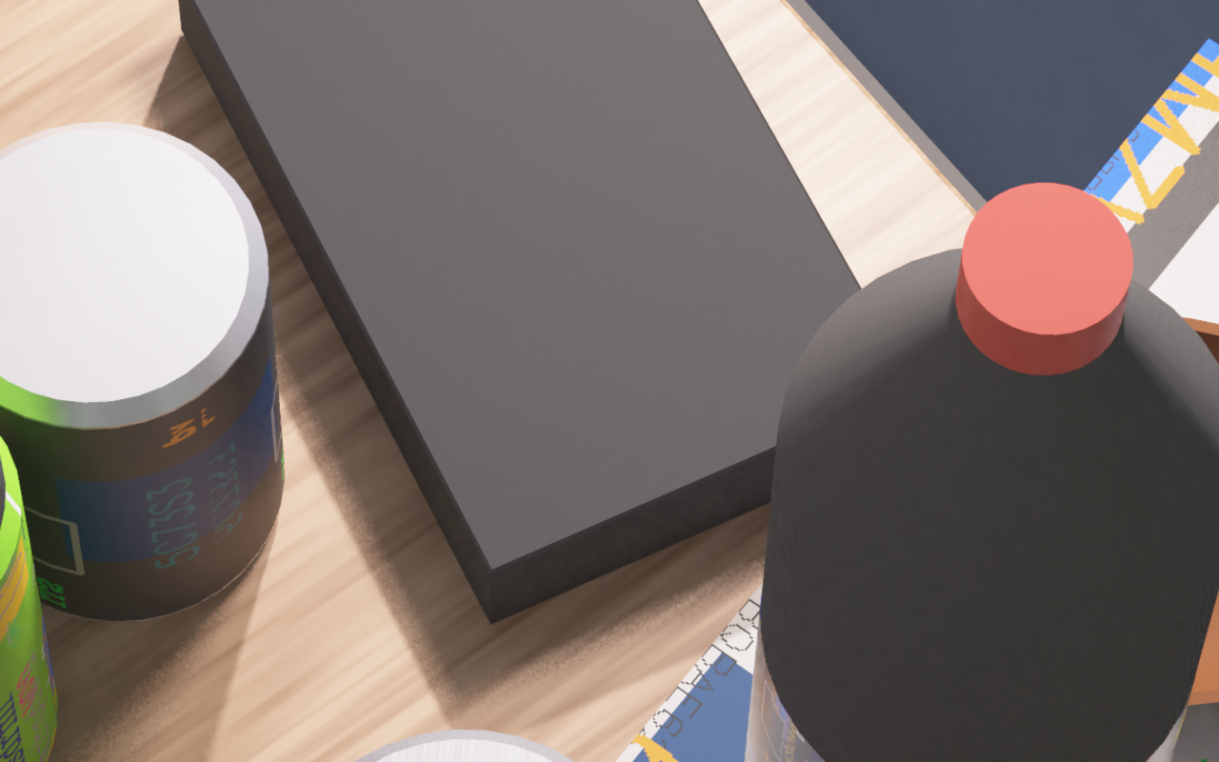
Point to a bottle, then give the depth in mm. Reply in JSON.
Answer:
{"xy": [992, 508], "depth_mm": 1026}

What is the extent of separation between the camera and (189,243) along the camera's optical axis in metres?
1.221

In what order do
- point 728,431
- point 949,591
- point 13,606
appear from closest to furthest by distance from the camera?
point 949,591, point 13,606, point 728,431

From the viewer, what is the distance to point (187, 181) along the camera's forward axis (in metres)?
1.228

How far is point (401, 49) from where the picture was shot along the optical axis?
1335 millimetres

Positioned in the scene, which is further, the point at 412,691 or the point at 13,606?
the point at 412,691

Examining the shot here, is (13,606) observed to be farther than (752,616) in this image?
No

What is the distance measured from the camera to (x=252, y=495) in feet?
4.189

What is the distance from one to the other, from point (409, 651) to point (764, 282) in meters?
0.118

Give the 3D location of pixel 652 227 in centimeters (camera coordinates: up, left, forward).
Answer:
(3.6, -1.0, 131.6)

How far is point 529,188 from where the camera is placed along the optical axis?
132.0 cm

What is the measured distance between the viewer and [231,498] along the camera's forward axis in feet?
4.152

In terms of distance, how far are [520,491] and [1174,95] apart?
7.85 inches

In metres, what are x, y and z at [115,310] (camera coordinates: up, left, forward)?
(0.015, 0.105, 1.214)

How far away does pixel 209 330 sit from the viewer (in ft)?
3.976

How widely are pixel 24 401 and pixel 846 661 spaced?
0.219m

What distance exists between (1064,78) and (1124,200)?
0.842 meters

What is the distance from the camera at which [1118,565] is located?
1038mm
